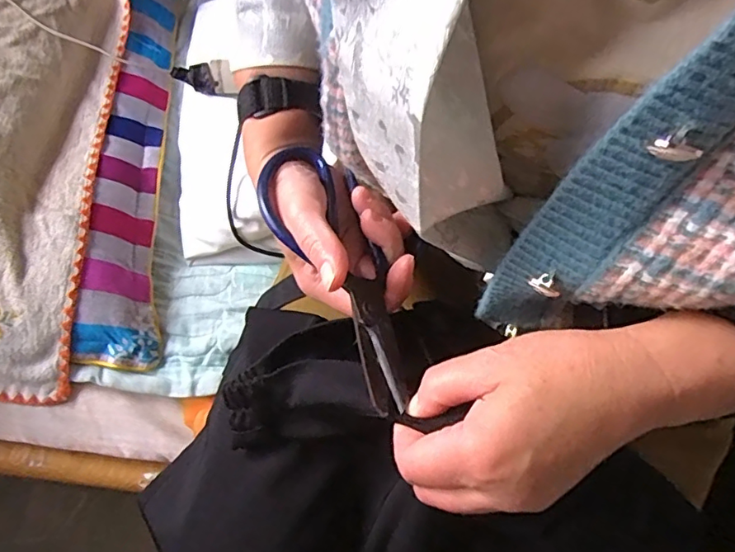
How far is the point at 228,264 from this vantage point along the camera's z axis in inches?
23.33

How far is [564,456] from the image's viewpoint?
0.239 metres

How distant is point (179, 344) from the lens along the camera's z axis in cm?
53.6

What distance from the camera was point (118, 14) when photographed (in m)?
0.646

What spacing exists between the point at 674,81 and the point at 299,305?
322 mm

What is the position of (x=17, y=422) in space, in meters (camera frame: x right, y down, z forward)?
(-0.344, 0.143, 0.497)

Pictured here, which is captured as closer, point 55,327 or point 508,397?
point 508,397

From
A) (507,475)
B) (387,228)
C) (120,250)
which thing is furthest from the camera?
(120,250)

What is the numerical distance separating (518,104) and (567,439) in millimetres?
145

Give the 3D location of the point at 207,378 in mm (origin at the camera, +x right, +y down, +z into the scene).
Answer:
(-160, 102, 527)

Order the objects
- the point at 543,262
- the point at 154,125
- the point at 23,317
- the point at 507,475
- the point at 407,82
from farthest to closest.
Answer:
the point at 154,125, the point at 23,317, the point at 543,262, the point at 507,475, the point at 407,82

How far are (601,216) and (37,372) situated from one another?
50.1 centimetres

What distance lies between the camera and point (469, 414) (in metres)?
0.253

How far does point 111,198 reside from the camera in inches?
21.71

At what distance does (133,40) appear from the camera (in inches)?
25.66

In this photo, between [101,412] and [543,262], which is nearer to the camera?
[543,262]

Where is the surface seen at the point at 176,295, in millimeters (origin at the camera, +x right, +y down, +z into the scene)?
(-206, 21, 566)

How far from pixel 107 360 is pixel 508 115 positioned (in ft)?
1.411

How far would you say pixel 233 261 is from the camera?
1.939 ft

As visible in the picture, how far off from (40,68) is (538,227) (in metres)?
0.571

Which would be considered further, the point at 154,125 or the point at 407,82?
the point at 154,125

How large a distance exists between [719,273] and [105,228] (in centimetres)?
50.8

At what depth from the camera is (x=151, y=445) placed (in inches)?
19.73
